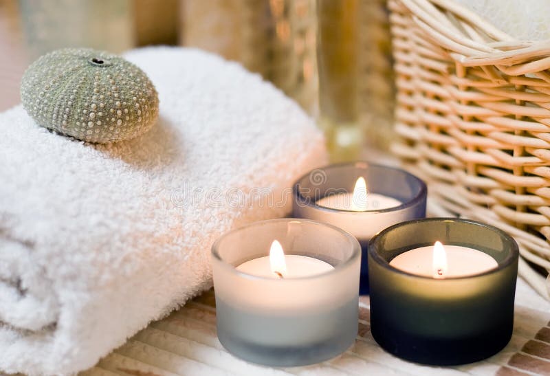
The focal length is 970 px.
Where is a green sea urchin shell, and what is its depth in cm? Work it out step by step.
Position in the image: (90, 95)
Opposite edges: (21, 82), (157, 110)
Apparent span = sqrt((157 - 21)^2 + (110 - 82)^2) = 139 px
Physical span: about 5.1 cm
Distance = focal length * physical span / apparent span = 970 * 5.1 / 139 = 35.6 cm
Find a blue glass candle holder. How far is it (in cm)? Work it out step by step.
Position in the image: (363, 218)
Opposite edges: (293, 197), (425, 204)
Apparent span = sqrt((425 - 293)^2 + (204 - 197)^2) = 132 px
Physical span: about 5.5 cm
Distance = focal length * physical span / apparent span = 970 * 5.5 / 132 = 40.4 cm
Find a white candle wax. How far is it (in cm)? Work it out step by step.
Position in the image: (454, 261)
Opposite edges: (390, 261), (497, 264)
Apparent span = sqrt((497 - 390)^2 + (264 - 261)^2) = 107 px
Physical span: about 4.0 cm
Distance = focal length * physical span / apparent span = 970 * 4.0 / 107 = 36.3 cm
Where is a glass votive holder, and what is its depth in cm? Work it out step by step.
Position in the image: (287, 300)
Opposite edges: (217, 309), (357, 276)
Apparent span = sqrt((357 - 217)^2 + (309 - 276)^2) = 144 px
Physical span: about 5.0 cm
Distance = focal length * physical span / apparent span = 970 * 5.0 / 144 = 33.7 cm
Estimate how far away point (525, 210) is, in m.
0.40
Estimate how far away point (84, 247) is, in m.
0.32
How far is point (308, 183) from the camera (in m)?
0.40
